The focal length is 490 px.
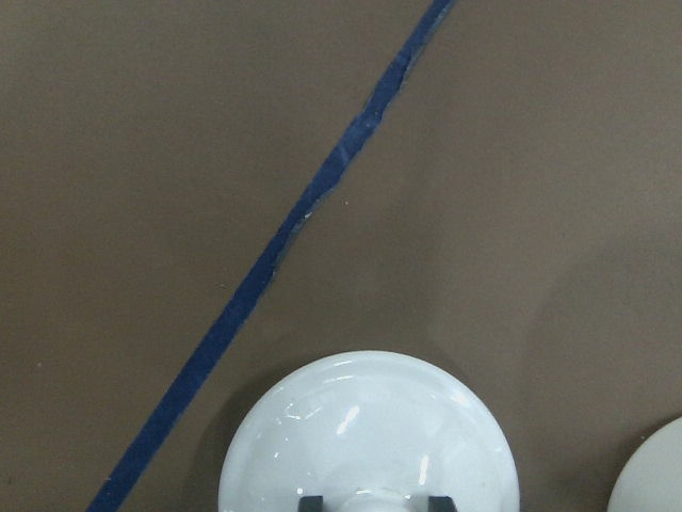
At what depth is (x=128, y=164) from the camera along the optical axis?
0.636 ft

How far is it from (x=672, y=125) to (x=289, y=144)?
0.154m

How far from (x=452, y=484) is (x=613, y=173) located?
13.5 cm

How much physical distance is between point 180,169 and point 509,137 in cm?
13.1

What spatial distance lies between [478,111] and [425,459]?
133mm

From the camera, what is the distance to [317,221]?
0.194m

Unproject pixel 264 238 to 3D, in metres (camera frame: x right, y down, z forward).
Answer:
(-0.030, -0.008, 0.193)

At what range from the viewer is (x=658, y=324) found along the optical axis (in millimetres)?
195

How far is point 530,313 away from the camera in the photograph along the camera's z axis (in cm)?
19.4

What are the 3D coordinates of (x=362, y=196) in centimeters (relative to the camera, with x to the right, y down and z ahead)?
(0.9, -2.4, 19.5)

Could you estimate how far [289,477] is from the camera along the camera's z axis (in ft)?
0.565

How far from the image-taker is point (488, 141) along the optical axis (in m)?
0.196

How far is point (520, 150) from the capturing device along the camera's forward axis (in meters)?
0.196

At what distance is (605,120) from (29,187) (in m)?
0.230

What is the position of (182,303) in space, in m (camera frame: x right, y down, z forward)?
(-0.061, 0.018, 0.192)

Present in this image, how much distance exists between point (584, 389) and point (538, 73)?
0.127 m

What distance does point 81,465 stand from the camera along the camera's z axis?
18.9 cm

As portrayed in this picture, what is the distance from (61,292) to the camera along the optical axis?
0.191 metres
